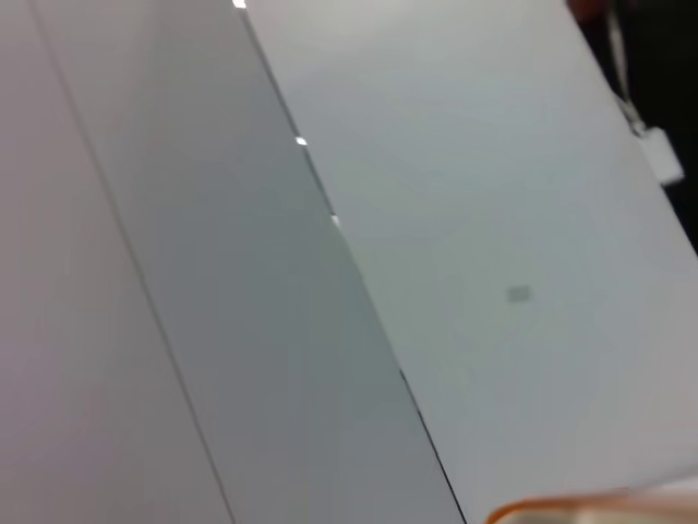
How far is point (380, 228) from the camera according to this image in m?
0.910

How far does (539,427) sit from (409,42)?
1.716 ft

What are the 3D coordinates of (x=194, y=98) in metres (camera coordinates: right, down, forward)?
(-0.164, -0.185, 0.743)

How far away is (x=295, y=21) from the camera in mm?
901

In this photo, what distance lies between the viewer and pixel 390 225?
2.967 ft

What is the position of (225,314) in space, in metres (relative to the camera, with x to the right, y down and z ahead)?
(-0.117, 0.050, 0.667)

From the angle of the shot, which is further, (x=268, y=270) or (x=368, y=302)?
(x=368, y=302)

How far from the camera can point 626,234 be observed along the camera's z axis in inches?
31.38

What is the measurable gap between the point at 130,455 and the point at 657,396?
0.604 m

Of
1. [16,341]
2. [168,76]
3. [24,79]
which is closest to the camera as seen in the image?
[16,341]

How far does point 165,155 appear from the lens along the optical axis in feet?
2.200

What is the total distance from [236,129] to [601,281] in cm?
47.6

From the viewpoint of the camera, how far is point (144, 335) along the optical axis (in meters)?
0.573

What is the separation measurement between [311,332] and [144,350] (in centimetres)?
24.8

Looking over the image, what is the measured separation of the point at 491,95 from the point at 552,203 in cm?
15.6

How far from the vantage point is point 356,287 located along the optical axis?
898 mm

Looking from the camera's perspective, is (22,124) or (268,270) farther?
(268,270)

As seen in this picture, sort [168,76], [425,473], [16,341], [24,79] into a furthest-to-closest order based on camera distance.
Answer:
[425,473] > [168,76] > [24,79] > [16,341]

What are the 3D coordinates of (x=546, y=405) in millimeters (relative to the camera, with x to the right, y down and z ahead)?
(261, 179, 849)

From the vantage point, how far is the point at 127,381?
542 mm

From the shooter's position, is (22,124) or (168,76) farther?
(168,76)

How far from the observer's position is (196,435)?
580 millimetres

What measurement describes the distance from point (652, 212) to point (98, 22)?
0.640m
